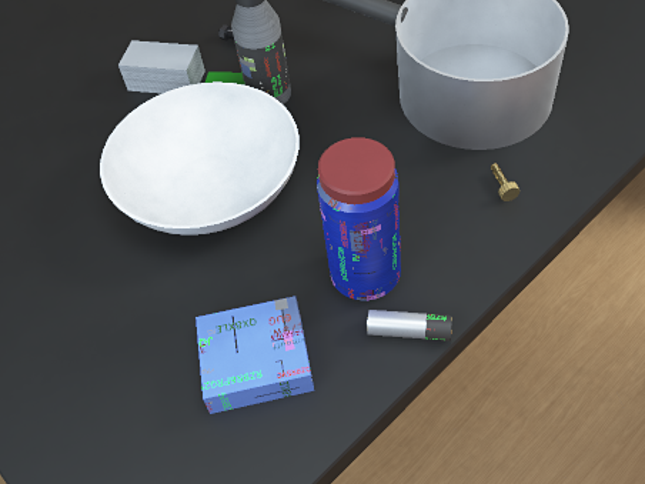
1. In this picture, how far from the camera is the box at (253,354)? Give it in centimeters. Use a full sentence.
The camera is separated from the box at (253,354) by 63.1 centimetres.
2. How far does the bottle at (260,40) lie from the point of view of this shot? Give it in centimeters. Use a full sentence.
The depth of the bottle at (260,40) is 76.6 centimetres.
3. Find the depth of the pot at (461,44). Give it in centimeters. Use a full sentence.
The estimated depth of the pot at (461,44) from the camera is 87.0 centimetres.
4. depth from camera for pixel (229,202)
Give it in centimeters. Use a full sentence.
The camera depth at pixel (229,202) is 76.2 centimetres.
